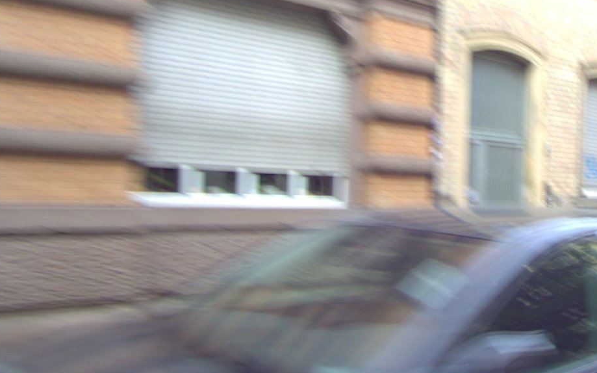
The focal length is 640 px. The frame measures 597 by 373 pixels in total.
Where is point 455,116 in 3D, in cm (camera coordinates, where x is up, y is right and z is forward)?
(85, 198, 793)

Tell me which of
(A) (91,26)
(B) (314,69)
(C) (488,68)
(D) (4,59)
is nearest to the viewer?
(D) (4,59)

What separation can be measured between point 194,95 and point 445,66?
3091mm

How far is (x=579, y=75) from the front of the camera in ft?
30.2

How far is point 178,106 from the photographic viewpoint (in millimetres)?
6707

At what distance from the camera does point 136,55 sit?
652 cm

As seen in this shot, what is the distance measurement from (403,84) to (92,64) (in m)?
3.34

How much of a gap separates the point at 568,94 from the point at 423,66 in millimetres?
2936

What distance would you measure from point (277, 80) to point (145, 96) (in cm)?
142

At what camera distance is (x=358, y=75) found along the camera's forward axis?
7.49 metres

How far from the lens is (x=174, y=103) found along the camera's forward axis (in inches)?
263

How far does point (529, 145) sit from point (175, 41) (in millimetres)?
4951

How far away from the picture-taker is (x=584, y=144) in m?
9.42

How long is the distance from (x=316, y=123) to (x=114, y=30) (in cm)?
240

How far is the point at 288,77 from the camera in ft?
23.9

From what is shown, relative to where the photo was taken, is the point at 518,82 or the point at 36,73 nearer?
the point at 36,73

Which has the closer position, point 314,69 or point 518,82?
point 314,69

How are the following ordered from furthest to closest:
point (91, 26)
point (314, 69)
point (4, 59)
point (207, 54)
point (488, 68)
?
point (488, 68) > point (314, 69) > point (207, 54) > point (91, 26) > point (4, 59)

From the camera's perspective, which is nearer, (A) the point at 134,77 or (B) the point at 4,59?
(B) the point at 4,59

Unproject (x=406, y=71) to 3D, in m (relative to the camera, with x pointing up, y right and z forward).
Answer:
(1.30, 1.27, 7.49)

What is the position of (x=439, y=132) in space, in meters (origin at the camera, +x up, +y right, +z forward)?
(0.63, 1.72, 7.71)

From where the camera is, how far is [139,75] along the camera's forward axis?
5928 mm

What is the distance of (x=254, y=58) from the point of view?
7.12 meters
